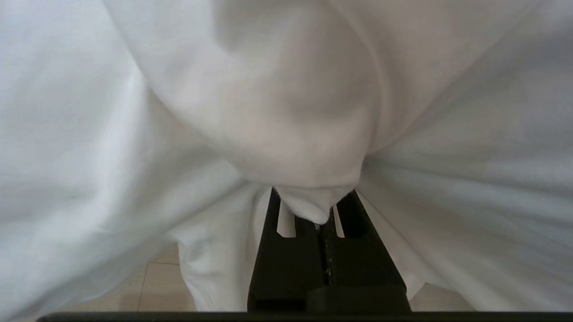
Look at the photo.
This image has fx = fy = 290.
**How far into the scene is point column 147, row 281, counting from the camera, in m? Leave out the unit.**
0.656

